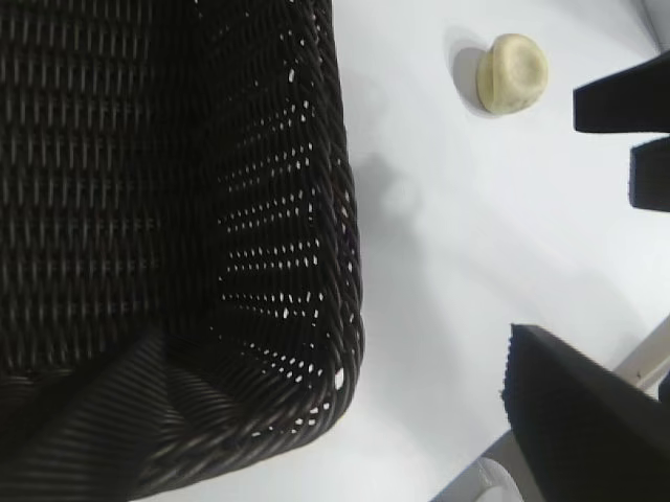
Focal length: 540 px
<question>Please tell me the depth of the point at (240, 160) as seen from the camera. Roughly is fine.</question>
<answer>30 cm.</answer>
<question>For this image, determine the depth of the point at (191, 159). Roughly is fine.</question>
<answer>About 32 cm from the camera.</answer>
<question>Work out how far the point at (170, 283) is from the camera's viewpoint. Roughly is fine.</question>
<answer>Roughly 30 cm from the viewpoint.</answer>
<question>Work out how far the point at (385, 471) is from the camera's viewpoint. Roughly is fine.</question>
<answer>Looks like 36 cm.</answer>
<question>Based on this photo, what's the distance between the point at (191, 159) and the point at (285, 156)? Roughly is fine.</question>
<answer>About 8 cm, straight-line.</answer>
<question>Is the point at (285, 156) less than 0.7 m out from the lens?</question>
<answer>yes</answer>
